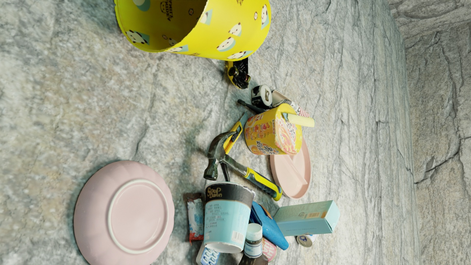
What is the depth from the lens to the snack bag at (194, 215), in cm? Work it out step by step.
Opposite edges: (192, 192), (198, 240)
Actual span parallel to the image plane ≈ 9.9 cm
Span in the image = sqrt((198 - 192)^2 + (240 - 192)^2) = 48 px
Focal length ≈ 340 px
Depth = focal length * actual span / span in the image = 340 * 9.9 / 48 = 70.1 cm
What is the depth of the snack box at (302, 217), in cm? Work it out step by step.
Opposite edges: (276, 223), (340, 214)
Actual span parallel to the image plane ≈ 17.0 cm
Span in the image = sqrt((340 - 276)^2 + (223 - 214)^2) = 65 px
Depth = focal length * actual span / span in the image = 340 * 17.0 / 65 = 88.9 cm
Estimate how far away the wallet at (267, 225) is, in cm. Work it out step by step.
Opposite edges: (251, 207), (287, 248)
Actual span parallel to the image plane ≈ 13.6 cm
Span in the image = sqrt((287 - 251)^2 + (248 - 207)^2) = 55 px
Depth = focal length * actual span / span in the image = 340 * 13.6 / 55 = 84.1 cm
